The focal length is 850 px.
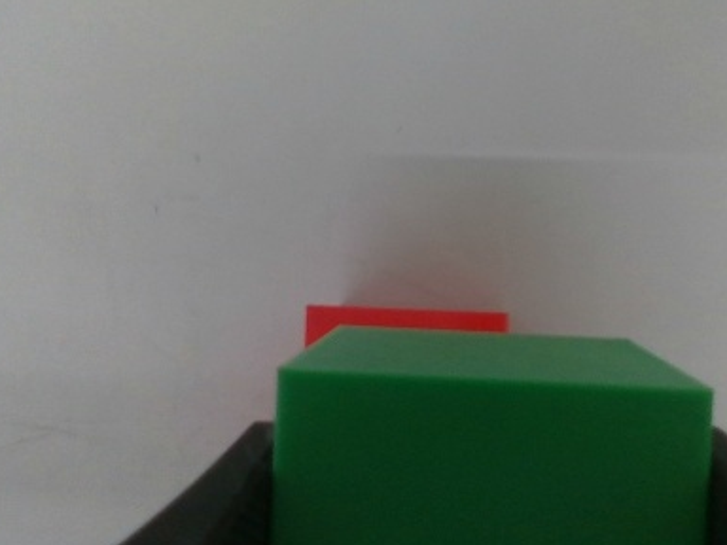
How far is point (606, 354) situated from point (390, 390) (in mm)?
86

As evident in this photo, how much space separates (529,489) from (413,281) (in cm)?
15.6

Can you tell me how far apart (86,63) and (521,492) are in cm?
22.1

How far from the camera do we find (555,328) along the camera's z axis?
0.815ft

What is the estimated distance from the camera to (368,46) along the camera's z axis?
26.4 cm

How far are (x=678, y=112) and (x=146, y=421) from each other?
7.20 inches

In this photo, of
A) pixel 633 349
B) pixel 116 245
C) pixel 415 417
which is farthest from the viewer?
pixel 116 245

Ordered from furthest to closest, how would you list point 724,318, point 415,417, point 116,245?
point 116,245 → point 724,318 → point 415,417

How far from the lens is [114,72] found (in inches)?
10.68

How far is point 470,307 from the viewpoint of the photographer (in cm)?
25.2

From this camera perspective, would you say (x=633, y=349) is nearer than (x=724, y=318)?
Yes

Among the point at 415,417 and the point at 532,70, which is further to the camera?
the point at 532,70

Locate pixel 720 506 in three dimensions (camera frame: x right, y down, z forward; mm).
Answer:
(42, 28, 100)

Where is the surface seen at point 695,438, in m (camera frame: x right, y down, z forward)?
(0.041, 0.020, 0.104)

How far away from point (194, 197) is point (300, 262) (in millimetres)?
39

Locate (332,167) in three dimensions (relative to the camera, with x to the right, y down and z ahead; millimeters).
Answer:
(-9, -32, 261)

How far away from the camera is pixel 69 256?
0.875 ft

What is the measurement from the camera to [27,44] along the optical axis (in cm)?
27.5

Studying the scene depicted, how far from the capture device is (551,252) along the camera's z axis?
25.1cm

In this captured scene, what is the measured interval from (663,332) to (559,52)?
0.090 metres

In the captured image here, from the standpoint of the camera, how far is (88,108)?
271 mm

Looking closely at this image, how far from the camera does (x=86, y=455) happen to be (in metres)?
0.260

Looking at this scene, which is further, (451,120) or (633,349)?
(451,120)
